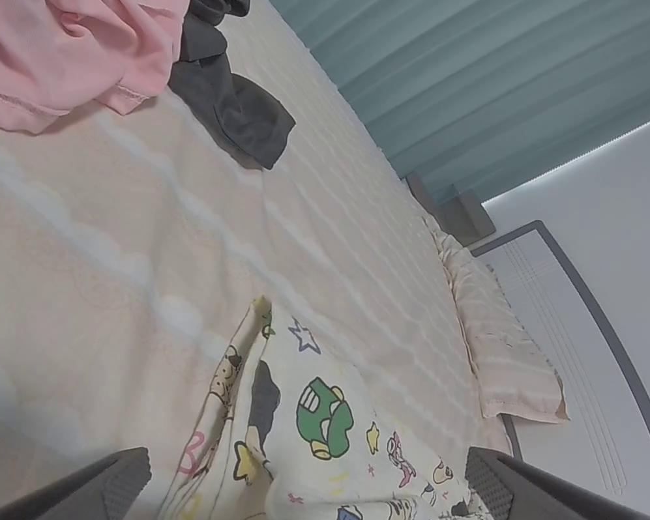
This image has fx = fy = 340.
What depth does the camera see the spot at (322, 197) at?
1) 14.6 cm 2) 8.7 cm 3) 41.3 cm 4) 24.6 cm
3
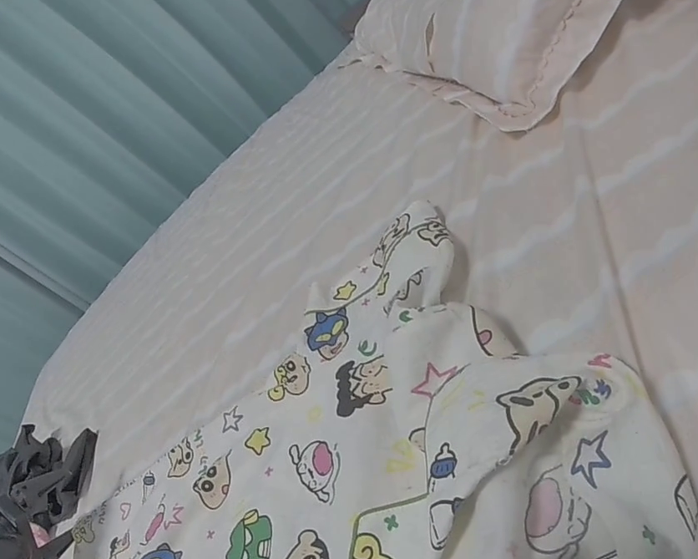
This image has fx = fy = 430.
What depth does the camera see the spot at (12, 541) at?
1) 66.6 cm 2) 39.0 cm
2
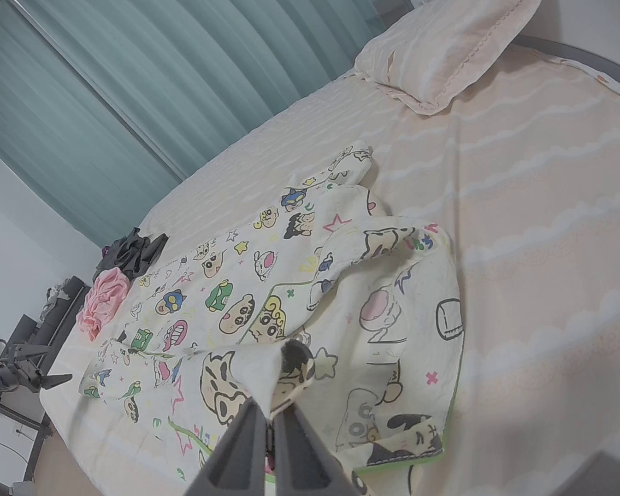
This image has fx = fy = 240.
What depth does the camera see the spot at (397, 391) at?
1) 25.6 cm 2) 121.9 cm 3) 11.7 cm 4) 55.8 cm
3
